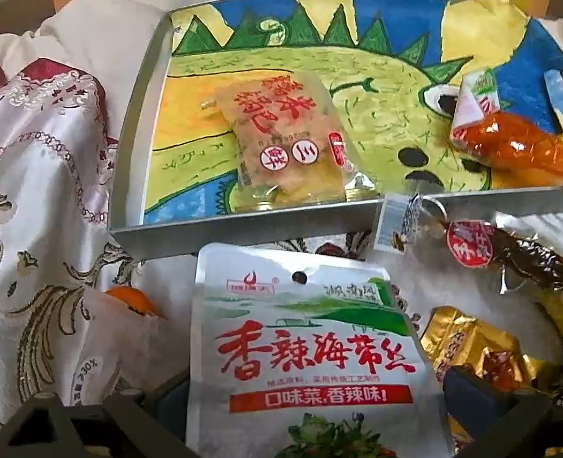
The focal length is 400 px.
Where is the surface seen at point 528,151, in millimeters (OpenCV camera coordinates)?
(155, -54, 215)

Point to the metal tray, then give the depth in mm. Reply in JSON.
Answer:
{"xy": [270, 229], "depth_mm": 211}

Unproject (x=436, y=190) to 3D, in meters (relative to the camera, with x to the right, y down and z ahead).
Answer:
(0.096, -0.026, 0.234)

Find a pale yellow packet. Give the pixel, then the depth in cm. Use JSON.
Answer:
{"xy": [286, 143], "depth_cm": 22.7}

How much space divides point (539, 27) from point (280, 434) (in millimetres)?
399

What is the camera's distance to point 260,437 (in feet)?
0.38

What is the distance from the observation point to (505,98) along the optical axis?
281 millimetres

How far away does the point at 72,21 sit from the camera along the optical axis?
28.9 centimetres

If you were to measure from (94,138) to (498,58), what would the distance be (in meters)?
0.35

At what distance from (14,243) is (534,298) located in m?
0.27

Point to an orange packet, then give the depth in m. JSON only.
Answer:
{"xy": [523, 143], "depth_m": 0.219}

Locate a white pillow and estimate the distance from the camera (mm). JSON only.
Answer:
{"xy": [99, 20], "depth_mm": 297}

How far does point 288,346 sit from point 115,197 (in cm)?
13.8

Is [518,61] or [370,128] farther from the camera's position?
[518,61]

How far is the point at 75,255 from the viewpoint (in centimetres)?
22.2

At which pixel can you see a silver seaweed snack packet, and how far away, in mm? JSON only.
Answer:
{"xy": [308, 358], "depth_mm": 142}

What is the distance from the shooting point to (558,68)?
269mm

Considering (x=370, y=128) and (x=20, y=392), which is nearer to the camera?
(x=20, y=392)

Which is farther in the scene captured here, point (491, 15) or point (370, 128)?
point (491, 15)

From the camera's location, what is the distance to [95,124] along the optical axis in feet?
0.84

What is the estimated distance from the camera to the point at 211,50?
1.084 ft

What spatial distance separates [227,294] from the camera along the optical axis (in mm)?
165
